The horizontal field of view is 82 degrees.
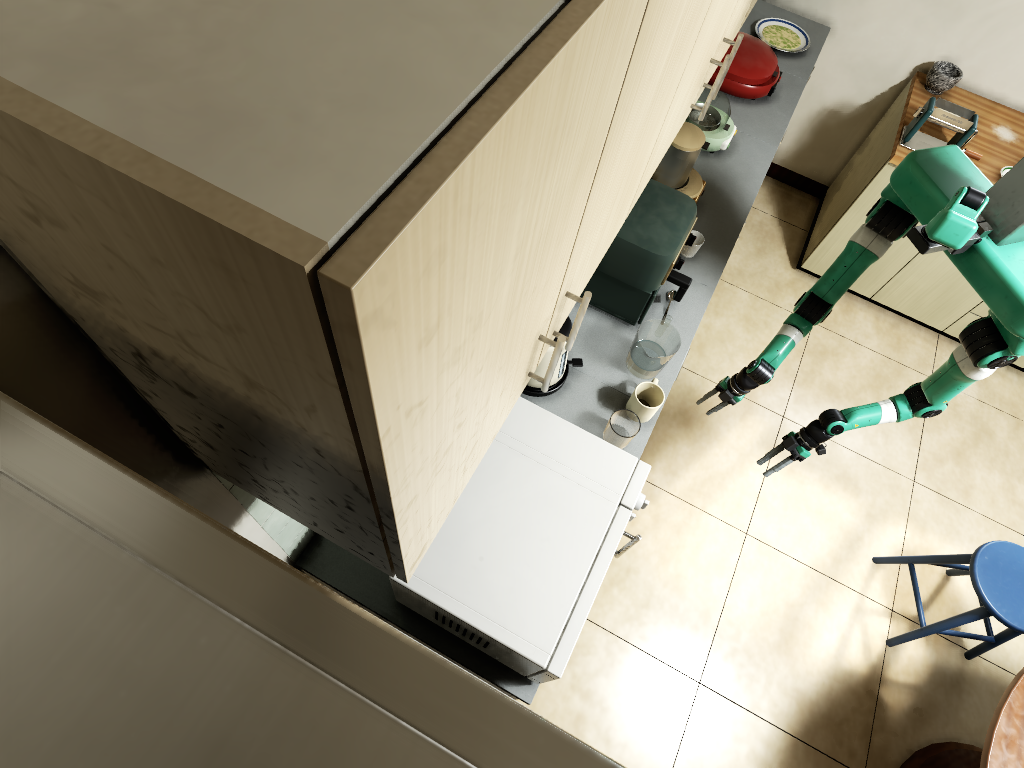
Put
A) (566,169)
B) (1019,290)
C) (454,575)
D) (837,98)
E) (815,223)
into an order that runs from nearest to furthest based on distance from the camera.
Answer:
(566,169) < (454,575) < (1019,290) < (837,98) < (815,223)

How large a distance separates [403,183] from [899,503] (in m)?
2.865

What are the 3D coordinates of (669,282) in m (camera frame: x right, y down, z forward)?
(0.494, -0.318, 1.864)

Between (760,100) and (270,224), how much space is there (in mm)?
2635

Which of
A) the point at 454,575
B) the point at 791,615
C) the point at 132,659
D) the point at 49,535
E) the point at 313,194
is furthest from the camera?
the point at 791,615

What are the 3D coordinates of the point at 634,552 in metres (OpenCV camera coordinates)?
(0.468, 0.644, 2.271)

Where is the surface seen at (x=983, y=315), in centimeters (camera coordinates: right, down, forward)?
(217.8, -31.6, 274.4)

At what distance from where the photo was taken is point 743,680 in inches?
82.51

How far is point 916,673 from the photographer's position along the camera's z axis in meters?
2.177

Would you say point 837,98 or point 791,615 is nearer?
point 791,615

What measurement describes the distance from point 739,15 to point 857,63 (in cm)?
201.3

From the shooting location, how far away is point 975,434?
272.2 centimetres

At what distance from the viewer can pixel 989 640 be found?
2.077 metres

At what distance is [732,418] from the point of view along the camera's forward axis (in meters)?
2.610

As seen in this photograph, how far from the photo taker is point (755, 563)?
2.306m

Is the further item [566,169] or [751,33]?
[751,33]

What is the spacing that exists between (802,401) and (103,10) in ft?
9.374

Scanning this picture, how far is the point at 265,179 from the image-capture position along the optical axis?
0.252 metres

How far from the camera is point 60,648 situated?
1.062 feet

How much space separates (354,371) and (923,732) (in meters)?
2.649

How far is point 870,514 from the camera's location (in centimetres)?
246.5

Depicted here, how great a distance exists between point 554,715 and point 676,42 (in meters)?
1.977

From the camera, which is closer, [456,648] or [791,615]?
[456,648]
